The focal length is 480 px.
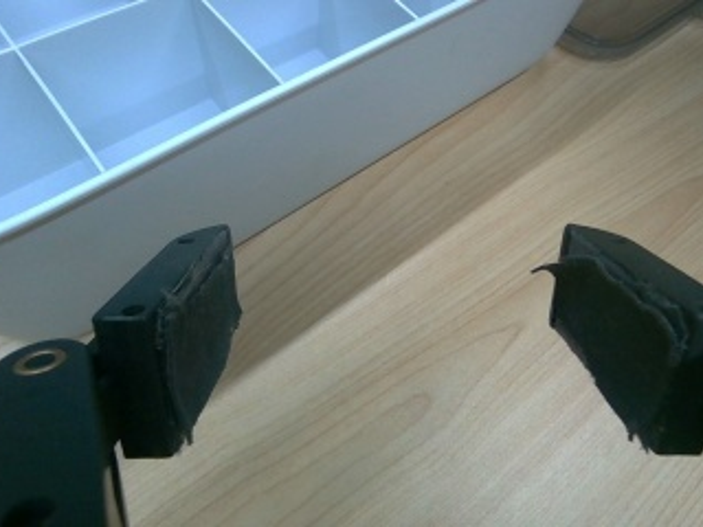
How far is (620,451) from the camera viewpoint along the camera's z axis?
17.3 cm

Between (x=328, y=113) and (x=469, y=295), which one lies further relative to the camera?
(x=469, y=295)

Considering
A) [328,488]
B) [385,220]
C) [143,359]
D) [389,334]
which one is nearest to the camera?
[143,359]

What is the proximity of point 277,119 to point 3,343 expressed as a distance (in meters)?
0.13

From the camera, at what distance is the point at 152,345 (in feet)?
0.23

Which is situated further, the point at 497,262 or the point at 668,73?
the point at 668,73

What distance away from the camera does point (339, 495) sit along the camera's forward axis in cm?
15.8

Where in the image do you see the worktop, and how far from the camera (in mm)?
(447, 438), 170 mm

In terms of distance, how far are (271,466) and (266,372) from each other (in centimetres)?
3.2

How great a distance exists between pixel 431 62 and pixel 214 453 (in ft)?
0.51

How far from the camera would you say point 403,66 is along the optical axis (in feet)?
0.51

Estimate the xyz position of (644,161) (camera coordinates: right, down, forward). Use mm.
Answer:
(148, -52, 236)

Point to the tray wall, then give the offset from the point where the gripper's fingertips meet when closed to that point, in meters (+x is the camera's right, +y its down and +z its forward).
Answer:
[227,154], offset (-0.041, -0.025, 0.024)

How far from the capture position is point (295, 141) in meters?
0.15

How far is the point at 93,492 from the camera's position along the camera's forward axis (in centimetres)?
5.1

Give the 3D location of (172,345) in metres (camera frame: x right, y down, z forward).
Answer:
(-0.027, 0.013, 0.073)

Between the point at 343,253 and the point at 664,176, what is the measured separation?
16.8cm

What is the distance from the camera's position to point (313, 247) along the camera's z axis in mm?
197

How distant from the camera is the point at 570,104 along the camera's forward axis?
24.8cm
